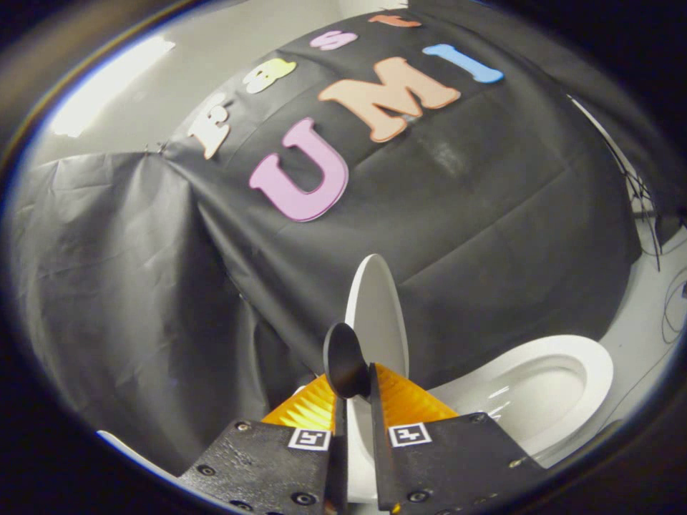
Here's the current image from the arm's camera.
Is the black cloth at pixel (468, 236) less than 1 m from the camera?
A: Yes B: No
A
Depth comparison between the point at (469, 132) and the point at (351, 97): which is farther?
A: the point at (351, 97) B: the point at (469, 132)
A
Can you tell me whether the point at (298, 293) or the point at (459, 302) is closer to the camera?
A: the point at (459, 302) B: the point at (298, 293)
A
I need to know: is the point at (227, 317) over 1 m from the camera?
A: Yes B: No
B
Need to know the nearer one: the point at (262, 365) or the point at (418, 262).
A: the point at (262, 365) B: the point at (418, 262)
A
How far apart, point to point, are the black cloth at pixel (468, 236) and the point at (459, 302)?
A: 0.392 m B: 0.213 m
B
